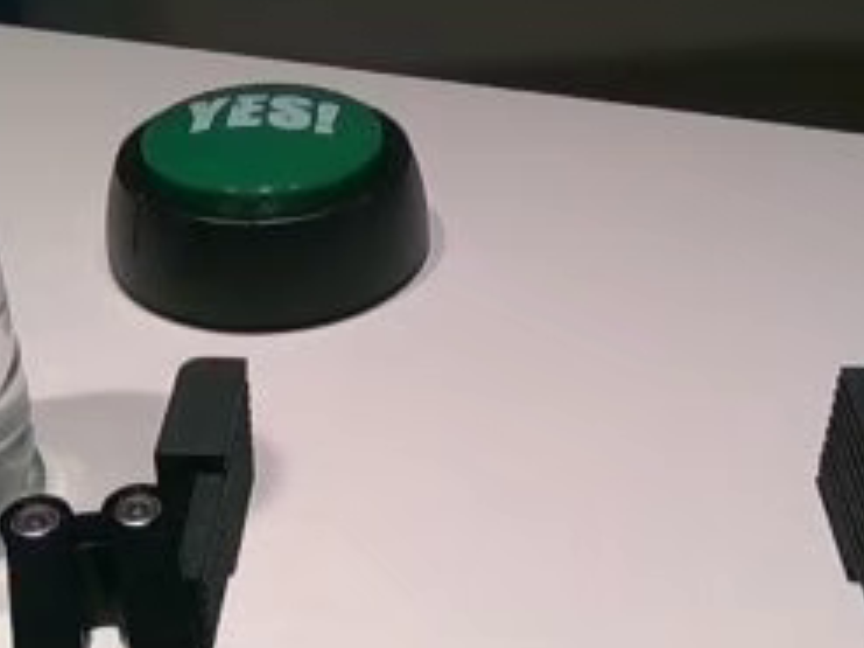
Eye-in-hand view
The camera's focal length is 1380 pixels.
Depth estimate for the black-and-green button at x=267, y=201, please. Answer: 34.1 cm.
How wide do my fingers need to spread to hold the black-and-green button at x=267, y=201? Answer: 8.1 cm.
